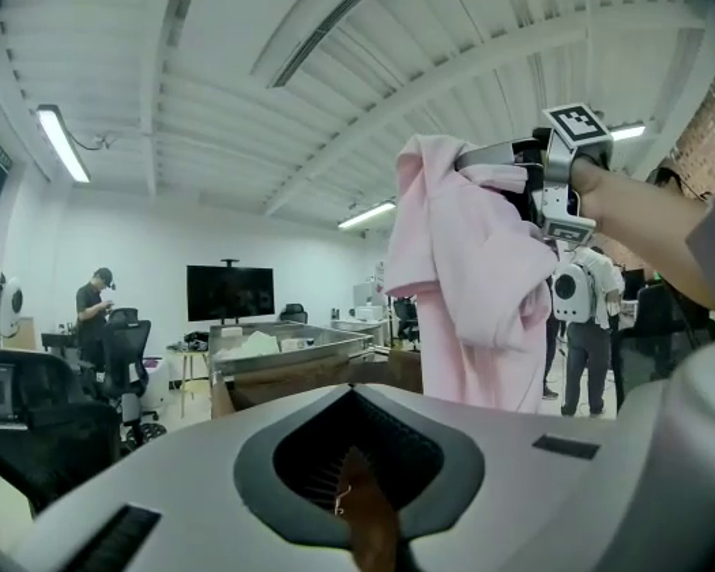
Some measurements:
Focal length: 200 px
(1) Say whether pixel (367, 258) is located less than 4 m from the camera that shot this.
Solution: no
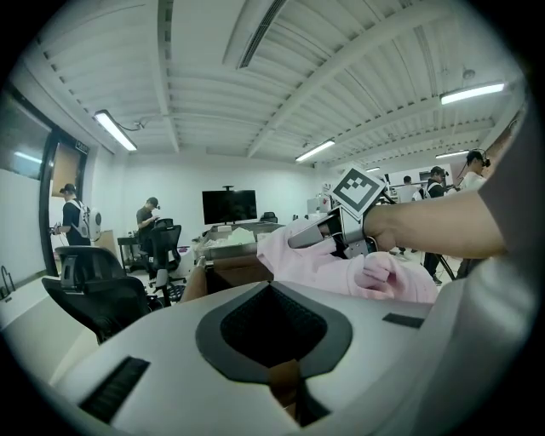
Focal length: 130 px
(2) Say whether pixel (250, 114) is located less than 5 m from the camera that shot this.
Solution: yes
